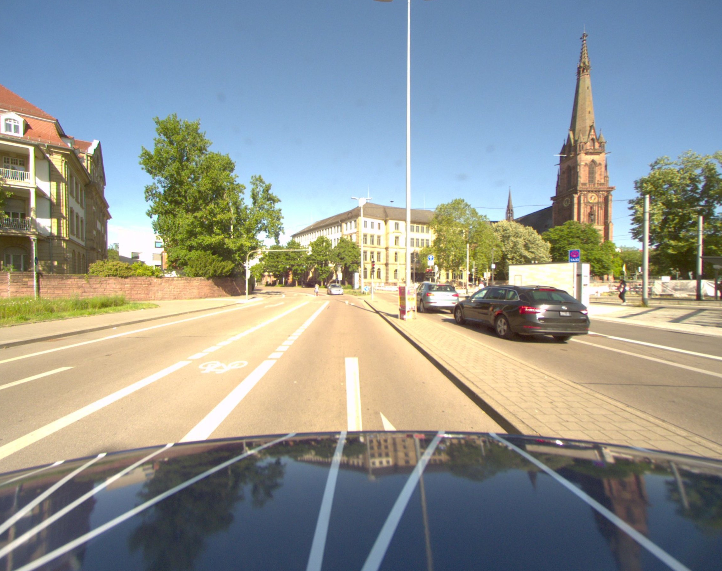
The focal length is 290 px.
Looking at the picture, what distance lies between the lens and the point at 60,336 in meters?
9.17

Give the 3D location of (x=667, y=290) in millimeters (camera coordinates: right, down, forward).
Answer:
(33437, 579, 33796)

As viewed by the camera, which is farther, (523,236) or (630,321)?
(523,236)

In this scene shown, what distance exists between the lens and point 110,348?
7889 mm

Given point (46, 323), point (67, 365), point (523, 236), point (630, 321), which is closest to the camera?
point (67, 365)

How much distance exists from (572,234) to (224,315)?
93.3 m

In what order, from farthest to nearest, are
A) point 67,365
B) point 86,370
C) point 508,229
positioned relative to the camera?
point 508,229
point 67,365
point 86,370

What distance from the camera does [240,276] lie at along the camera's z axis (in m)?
38.1

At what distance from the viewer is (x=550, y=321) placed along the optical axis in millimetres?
7046

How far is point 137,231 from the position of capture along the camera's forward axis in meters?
72.1

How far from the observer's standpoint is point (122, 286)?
2270 centimetres

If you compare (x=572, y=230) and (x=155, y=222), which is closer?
(x=155, y=222)

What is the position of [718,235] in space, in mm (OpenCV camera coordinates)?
(43334, -6012, 37978)

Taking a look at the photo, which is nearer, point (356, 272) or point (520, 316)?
point (520, 316)

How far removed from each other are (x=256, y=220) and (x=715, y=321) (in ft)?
119

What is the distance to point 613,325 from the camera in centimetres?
1182

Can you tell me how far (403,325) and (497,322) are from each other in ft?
10.3

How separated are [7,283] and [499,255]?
79.3 m

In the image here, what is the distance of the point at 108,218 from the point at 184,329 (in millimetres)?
66781

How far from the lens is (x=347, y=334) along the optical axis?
9487mm

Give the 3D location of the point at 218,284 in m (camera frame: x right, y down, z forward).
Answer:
(-16.30, -0.09, 31.84)

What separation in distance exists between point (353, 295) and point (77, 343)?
29841 mm

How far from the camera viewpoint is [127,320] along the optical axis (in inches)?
506
